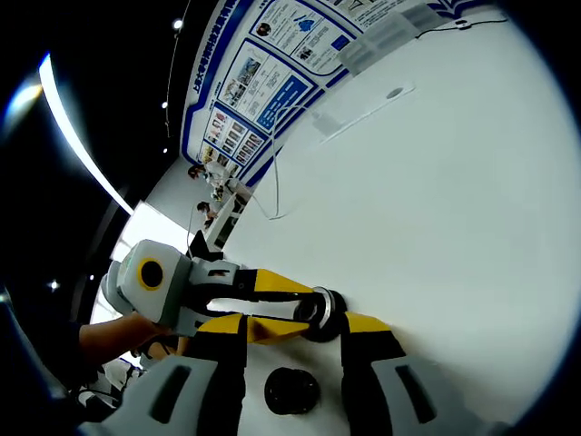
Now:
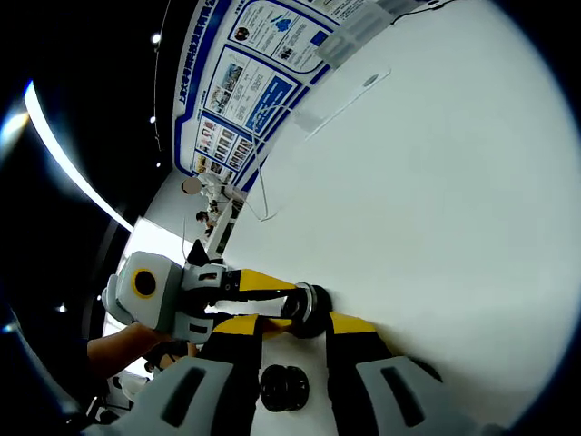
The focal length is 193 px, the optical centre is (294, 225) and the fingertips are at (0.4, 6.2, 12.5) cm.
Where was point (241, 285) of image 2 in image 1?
[257, 285]
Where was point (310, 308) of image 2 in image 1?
[328, 313]
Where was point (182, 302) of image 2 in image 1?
[187, 297]
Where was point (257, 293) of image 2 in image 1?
[272, 295]
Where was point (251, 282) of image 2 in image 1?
[267, 283]
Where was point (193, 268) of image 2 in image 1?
[203, 262]
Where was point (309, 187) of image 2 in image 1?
[324, 193]
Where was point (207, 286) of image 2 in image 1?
[218, 283]
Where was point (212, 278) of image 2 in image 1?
[223, 275]
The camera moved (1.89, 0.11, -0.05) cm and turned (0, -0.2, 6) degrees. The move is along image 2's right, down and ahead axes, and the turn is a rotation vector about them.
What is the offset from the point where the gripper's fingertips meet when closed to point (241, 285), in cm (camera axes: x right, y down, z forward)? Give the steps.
In image 1: (257, 285)
Lens distortion: too large to triangulate
Depth ≈ 14.6 cm
Right of the camera ≈ -4.2 cm
Down from the camera ≈ 4.9 cm
Offset = (right, down, depth) − fingertips = (-4.2, 4.9, 14.6) − (0.4, 6.2, 12.5) = (-4.6, -1.3, 2.1) cm
Between the fingers? no
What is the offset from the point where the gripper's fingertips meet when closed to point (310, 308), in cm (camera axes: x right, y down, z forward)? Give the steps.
In image 1: (328, 313)
Lens distortion: too large to triangulate
Depth ≈ 12.1 cm
Right of the camera ≈ 1.1 cm
Down from the camera ≈ 5.6 cm
Offset = (right, down, depth) − fingertips = (1.1, 5.6, 12.1) − (0.4, 6.2, 12.5) = (0.7, -0.6, -0.4) cm
Between the fingers? yes
